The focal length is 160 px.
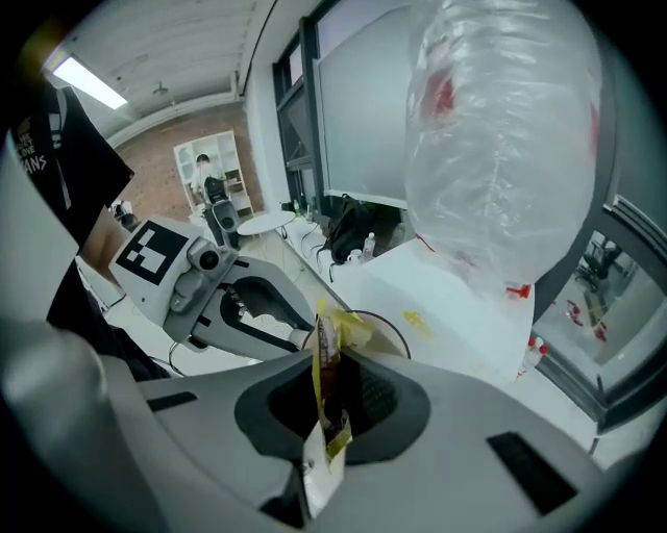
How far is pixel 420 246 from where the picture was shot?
0.332 m

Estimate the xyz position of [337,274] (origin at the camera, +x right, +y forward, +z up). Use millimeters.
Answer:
(36, 1261, -52)

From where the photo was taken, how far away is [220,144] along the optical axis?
2.185 meters

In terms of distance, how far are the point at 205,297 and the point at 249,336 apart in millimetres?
58

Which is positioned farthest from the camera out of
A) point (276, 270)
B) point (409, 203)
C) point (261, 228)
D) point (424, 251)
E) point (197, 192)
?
point (197, 192)

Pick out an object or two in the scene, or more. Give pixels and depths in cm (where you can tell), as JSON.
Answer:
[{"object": "yellow printed sachet", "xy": [329, 358]}, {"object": "white box", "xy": [459, 303], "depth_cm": 20.3}]

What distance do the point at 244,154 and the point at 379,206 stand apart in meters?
3.080

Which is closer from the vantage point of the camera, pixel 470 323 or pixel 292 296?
pixel 292 296

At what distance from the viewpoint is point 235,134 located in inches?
88.01

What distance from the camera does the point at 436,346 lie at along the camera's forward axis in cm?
23.1

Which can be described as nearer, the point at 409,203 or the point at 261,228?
the point at 409,203

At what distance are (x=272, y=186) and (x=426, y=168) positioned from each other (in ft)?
8.502

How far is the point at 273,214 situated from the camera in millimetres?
1547

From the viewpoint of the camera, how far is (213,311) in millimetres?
121

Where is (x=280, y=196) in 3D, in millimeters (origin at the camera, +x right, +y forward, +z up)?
(-835, 2345, 1158)

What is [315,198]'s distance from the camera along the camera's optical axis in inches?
77.33

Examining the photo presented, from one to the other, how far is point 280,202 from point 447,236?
8.666 ft

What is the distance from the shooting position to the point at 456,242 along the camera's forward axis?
0.511 feet
